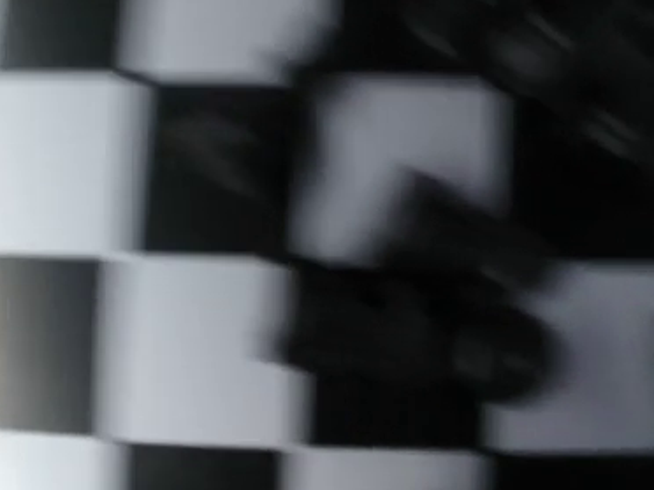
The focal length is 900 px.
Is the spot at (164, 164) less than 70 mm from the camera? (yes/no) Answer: No
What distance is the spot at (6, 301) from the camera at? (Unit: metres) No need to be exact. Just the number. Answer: 0.15
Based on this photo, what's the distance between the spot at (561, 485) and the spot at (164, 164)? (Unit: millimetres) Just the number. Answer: 87
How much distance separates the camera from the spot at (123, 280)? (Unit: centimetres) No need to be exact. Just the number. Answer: 15
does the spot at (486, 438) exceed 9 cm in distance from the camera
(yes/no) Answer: Yes
